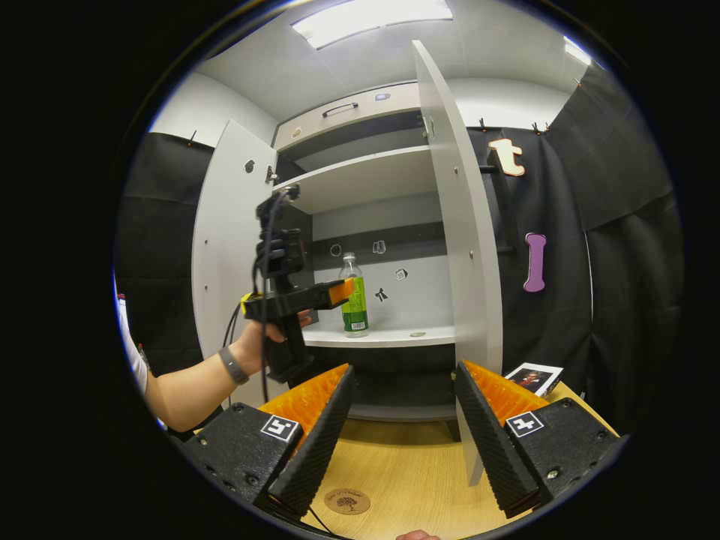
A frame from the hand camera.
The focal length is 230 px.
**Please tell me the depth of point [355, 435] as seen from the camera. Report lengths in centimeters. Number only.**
45.9

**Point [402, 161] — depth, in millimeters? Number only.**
484

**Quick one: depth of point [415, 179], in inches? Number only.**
23.1

